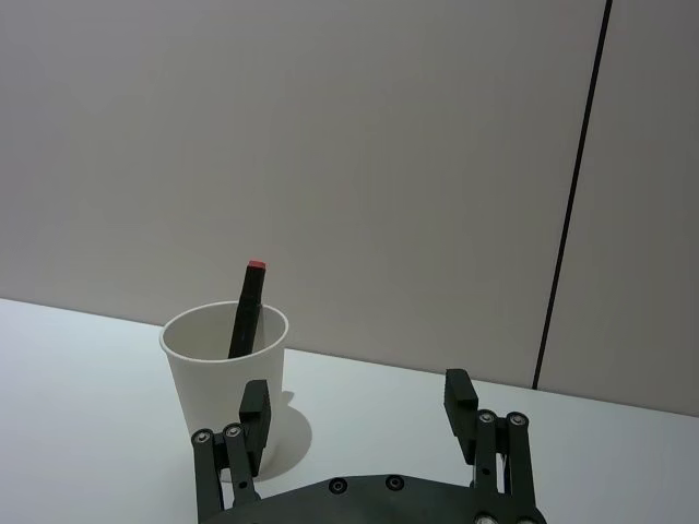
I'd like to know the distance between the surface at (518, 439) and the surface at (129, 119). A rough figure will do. 467mm
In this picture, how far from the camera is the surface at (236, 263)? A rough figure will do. 472mm
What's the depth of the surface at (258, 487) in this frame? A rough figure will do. 313mm
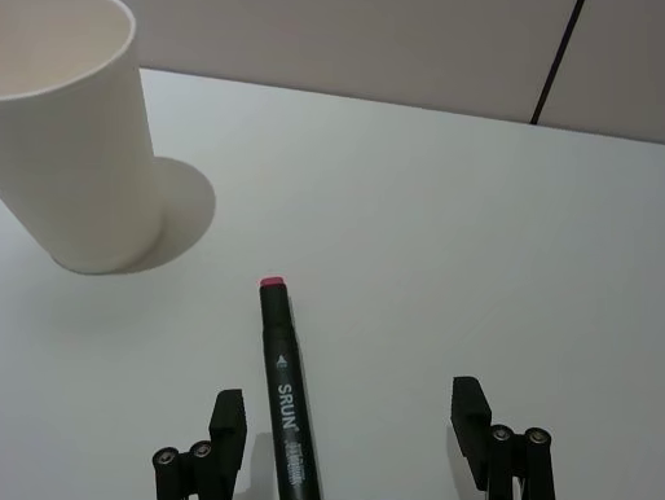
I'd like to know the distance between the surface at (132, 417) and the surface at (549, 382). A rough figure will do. 188mm
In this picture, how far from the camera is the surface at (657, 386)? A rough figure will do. 237mm
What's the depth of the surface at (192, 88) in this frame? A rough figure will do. 372mm
